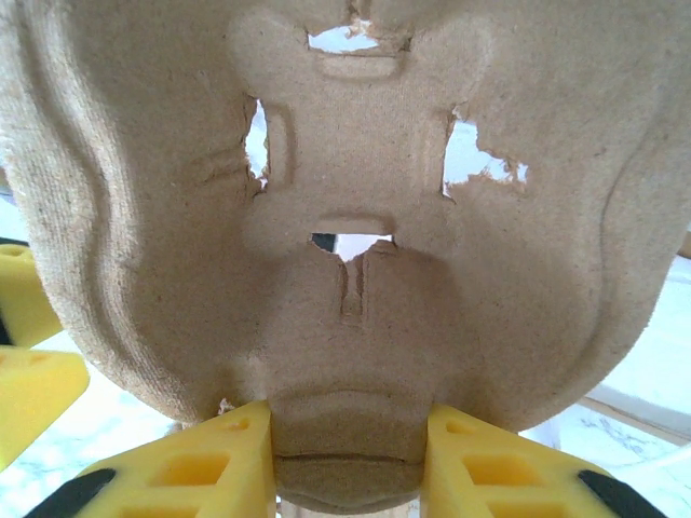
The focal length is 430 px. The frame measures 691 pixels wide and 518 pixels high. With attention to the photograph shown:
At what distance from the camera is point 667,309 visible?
1.532ft

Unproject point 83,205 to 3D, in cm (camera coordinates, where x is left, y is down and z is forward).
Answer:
(4.1, -0.9, 6.6)

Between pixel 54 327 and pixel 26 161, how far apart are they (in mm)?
202

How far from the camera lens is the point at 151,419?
0.485 m

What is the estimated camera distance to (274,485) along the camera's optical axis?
0.274 feet

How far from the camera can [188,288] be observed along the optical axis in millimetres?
85

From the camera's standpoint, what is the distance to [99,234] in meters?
0.069

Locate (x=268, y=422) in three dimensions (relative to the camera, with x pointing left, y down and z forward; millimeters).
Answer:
(15, 30, 80)

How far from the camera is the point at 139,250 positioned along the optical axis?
7.3 cm

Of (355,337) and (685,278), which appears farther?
(685,278)

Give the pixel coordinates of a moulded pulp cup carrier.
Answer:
[356, 194]

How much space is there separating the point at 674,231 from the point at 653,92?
0.022 m

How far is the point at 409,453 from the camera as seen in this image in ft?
0.263

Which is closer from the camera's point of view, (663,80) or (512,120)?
(663,80)

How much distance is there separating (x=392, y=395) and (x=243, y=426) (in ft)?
0.094

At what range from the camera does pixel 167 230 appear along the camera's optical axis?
0.078 metres

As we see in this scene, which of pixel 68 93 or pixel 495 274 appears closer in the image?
pixel 68 93

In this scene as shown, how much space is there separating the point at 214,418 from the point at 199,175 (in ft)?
0.157
